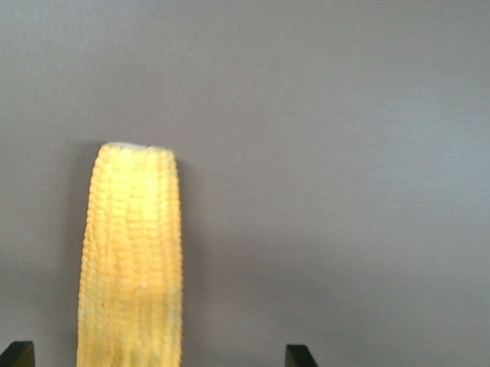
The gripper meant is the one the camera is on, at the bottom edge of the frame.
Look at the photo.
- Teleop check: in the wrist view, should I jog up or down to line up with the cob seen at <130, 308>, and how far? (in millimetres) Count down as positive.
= -9
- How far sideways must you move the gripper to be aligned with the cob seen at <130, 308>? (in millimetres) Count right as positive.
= -16
